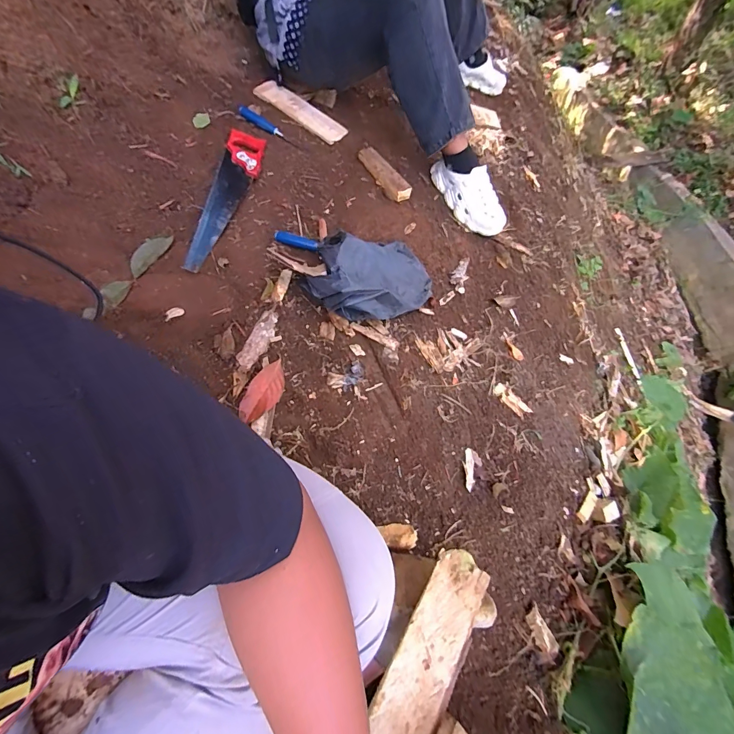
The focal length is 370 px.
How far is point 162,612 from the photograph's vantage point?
33.8 cm

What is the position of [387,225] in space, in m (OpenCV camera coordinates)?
(0.053, -0.360, 0.950)

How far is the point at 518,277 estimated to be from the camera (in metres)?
1.004

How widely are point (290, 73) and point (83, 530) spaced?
4.099 feet

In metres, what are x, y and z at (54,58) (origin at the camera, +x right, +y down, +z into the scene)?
(-0.618, -0.610, 0.751)

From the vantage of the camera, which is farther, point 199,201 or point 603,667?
point 199,201

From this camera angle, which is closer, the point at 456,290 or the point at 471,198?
the point at 456,290

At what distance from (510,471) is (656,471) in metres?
0.615

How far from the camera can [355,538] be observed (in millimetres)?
391

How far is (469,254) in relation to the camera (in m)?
0.991

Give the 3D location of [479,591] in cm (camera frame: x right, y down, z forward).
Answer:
(13.2, 26.3, 43.5)

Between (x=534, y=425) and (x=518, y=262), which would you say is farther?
(x=518, y=262)

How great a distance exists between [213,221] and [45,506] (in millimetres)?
838

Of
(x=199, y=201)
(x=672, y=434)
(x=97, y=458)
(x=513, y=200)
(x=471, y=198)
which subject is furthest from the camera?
(x=672, y=434)

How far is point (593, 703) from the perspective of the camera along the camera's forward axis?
60.6cm

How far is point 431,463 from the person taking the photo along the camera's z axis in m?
0.660

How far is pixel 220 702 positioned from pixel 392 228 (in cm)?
91.5

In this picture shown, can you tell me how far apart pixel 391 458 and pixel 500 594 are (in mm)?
277

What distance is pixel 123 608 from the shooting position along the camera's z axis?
33.8 centimetres

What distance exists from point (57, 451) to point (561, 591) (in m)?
0.807

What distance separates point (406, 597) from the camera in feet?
1.538

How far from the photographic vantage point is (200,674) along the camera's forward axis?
33.5 centimetres

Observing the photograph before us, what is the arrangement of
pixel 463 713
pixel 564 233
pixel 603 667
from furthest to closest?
pixel 564 233 > pixel 603 667 > pixel 463 713
